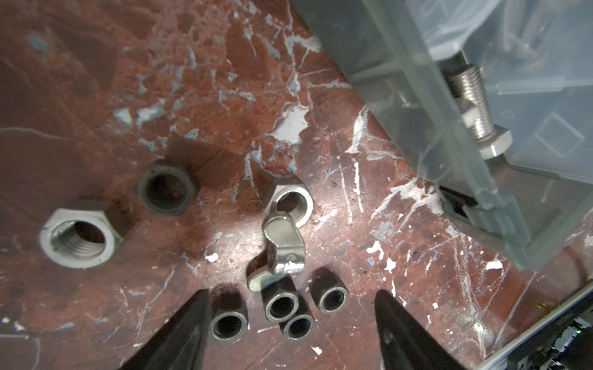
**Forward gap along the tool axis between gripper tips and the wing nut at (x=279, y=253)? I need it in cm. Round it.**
2 cm

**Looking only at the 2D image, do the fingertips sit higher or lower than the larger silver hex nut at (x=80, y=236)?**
Lower

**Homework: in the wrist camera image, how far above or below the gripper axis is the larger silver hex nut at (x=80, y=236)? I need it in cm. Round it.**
Up: 3 cm

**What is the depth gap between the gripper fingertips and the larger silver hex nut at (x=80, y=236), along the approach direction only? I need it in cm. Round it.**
1 cm

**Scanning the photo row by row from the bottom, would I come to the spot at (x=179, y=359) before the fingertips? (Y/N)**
Y

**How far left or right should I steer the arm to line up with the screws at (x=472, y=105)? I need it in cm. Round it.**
Right: 9 cm

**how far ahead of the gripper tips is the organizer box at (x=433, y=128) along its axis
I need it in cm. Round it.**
2 cm

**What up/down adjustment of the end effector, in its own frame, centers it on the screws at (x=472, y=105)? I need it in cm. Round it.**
Up: 7 cm

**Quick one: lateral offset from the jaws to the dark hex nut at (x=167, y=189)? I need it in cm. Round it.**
Left: 6 cm

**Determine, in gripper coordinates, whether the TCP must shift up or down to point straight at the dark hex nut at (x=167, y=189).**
Up

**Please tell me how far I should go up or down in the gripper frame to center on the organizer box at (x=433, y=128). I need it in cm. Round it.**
Up: 7 cm

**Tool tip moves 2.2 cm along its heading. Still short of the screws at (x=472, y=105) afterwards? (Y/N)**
Y

